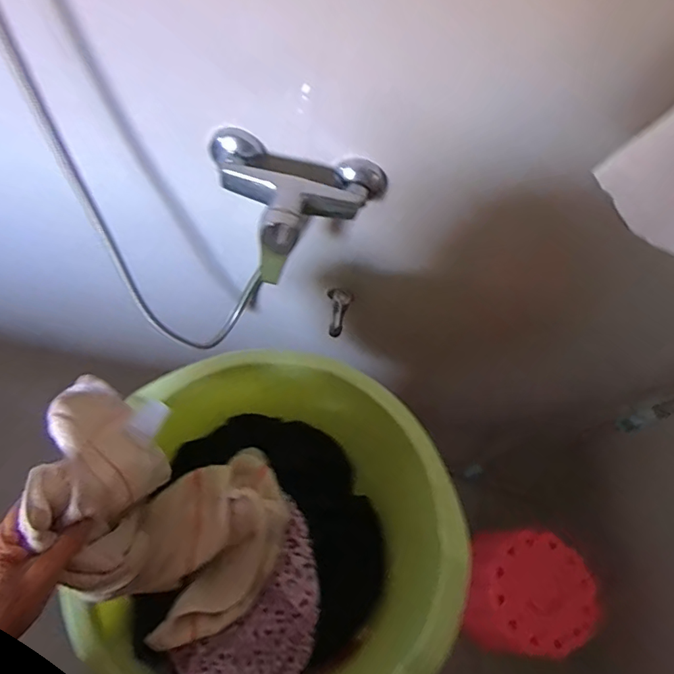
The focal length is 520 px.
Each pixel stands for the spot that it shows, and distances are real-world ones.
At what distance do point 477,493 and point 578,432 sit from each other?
0.316 meters

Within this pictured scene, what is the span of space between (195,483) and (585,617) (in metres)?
0.848

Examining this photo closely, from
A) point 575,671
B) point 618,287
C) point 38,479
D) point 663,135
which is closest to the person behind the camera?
point 663,135

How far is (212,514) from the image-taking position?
0.613 metres

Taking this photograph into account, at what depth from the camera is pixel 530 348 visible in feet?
3.809

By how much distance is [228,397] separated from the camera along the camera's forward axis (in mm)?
680

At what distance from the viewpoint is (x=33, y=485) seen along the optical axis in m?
0.438

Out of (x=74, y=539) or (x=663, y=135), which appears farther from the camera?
(x=74, y=539)

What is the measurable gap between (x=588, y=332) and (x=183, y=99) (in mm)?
872

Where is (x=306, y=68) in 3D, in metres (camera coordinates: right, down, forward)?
(-0.051, -0.446, 0.859)

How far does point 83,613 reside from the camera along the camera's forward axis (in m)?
0.501

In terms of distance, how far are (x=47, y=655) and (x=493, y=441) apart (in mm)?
1021

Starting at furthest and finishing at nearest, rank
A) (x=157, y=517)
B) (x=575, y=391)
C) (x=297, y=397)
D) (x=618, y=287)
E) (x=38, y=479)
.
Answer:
(x=575, y=391)
(x=618, y=287)
(x=297, y=397)
(x=157, y=517)
(x=38, y=479)

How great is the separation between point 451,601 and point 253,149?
0.543m

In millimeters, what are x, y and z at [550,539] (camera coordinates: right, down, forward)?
(449, 425, 1086)

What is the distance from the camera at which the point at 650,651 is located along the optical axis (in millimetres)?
1280

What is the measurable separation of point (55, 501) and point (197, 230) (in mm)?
481

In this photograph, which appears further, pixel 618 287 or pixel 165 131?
pixel 618 287

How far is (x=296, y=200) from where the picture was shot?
59.3 cm

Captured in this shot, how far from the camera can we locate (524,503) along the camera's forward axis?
1.229 metres

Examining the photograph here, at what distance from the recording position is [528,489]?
121.7cm

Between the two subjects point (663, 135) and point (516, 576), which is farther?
point (516, 576)

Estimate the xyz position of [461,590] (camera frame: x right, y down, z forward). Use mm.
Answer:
(125, 255, 521)
